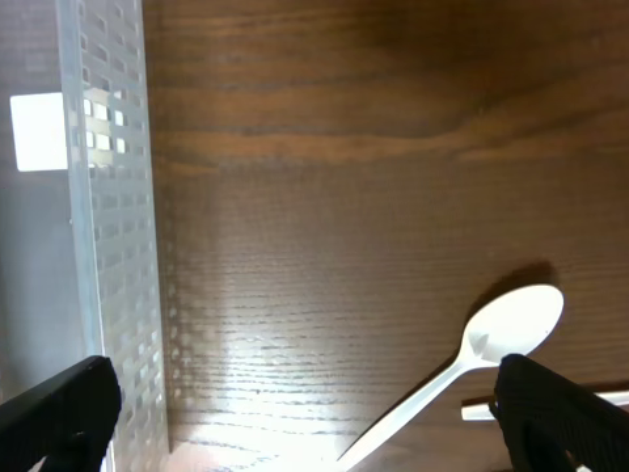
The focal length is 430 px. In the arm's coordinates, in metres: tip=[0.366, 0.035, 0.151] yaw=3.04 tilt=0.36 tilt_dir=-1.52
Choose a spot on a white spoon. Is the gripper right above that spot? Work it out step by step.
White spoon: at (510, 325)
Going straight down, the gripper lands at: (315, 271)
Error right in the image ≈ 0.112 m
Error up in the image ≈ -0.029 m
Image right, in the arm's axes = (cos(yaw), sin(yaw)) = (cos(3.04), sin(3.04)) = (-0.995, 0.101)
Image up, in the arm's axes = (-sin(yaw), cos(yaw)) = (-0.101, -0.995)
Move = error right × image right + error up × image up = 0.112 × (-0.995, 0.101) + (-0.029) × (-0.101, -0.995) = (-0.109, 0.040) m
Target = tip + move = (0.366, 0.035) + (-0.109, 0.040) = (0.257, 0.075) m
Distance to move = √((-0.109)² + 0.040²) = 0.116 m
Lined up (within 0.02 m)? 0.116 ≥ 0.02, so no
